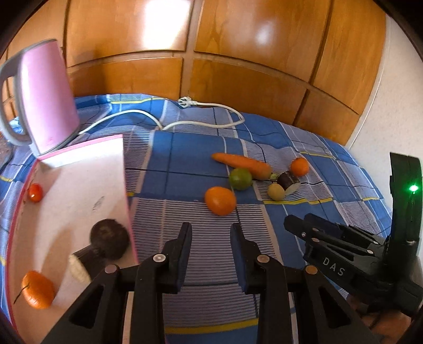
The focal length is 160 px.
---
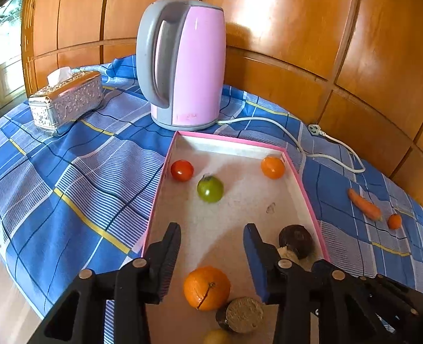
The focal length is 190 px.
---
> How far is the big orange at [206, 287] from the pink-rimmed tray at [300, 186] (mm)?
192
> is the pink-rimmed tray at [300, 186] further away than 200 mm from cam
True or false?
True
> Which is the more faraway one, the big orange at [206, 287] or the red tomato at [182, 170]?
red tomato
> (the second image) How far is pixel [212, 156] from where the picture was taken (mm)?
298
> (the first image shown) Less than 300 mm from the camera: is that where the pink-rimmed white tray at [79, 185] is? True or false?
True
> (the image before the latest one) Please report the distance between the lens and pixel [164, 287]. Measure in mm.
64
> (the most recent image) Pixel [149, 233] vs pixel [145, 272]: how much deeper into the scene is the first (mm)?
90
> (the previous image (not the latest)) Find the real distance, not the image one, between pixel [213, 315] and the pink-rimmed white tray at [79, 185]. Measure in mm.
237
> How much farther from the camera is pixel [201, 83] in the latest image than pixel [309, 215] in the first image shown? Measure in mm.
111
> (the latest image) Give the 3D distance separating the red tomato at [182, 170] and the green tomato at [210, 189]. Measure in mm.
51
